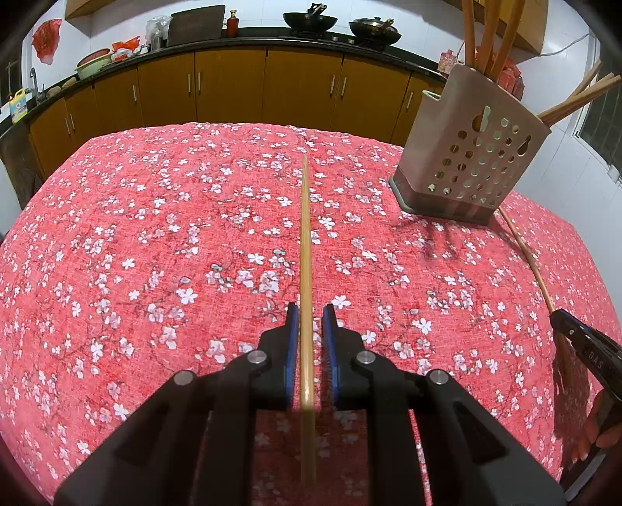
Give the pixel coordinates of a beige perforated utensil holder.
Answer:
[469,156]

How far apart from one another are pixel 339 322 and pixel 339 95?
1.27 m

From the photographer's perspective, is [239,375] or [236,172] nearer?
[239,375]

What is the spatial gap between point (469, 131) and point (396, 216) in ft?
0.33

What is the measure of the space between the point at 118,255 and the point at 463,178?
28.8cm

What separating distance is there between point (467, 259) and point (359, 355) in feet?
0.54

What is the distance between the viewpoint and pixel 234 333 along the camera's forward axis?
117 mm

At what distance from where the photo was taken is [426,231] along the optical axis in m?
0.19

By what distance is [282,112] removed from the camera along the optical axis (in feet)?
3.66

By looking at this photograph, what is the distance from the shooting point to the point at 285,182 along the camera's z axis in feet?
0.68

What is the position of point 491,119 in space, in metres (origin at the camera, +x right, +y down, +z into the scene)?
(0.142, -0.104, 0.123)

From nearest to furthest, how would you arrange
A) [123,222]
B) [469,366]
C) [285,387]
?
[285,387], [469,366], [123,222]

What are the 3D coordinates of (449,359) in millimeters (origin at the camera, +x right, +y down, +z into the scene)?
(87, 66, 120)

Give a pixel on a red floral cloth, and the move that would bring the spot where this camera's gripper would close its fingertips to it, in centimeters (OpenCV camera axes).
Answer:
[156,241], offset (-10.9, -4.3, 1.4)

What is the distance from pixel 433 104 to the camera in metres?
0.14

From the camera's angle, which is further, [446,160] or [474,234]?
[474,234]

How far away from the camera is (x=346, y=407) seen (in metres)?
0.07

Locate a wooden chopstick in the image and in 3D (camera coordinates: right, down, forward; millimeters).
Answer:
(305, 249), at (-3, -3, 148)

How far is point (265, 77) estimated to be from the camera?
0.95 m

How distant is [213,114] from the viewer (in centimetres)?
107.4
